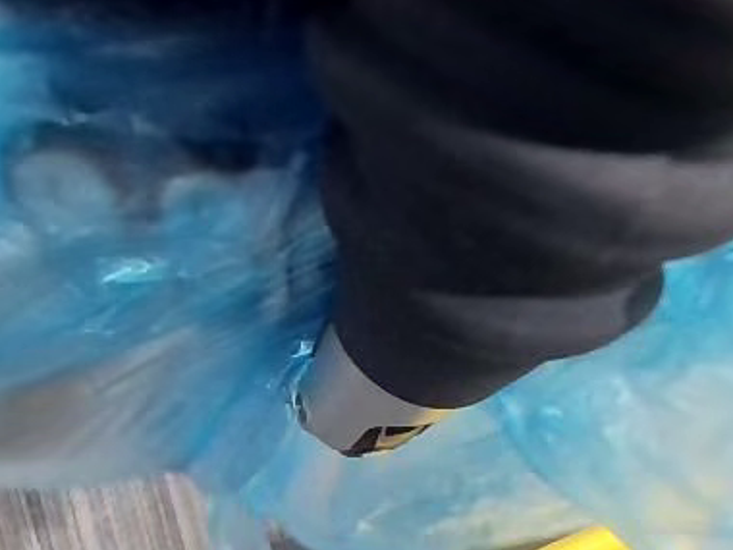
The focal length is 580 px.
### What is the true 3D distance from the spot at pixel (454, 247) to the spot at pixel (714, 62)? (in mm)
About 24 millimetres.

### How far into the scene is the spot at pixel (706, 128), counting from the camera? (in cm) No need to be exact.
About 5 centimetres.

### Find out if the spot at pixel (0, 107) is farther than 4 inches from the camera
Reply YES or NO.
NO.

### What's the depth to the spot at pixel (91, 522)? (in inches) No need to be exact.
About 22 inches.

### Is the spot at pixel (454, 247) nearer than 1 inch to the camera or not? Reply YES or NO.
NO.

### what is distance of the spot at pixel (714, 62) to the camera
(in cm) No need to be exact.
About 4 centimetres.

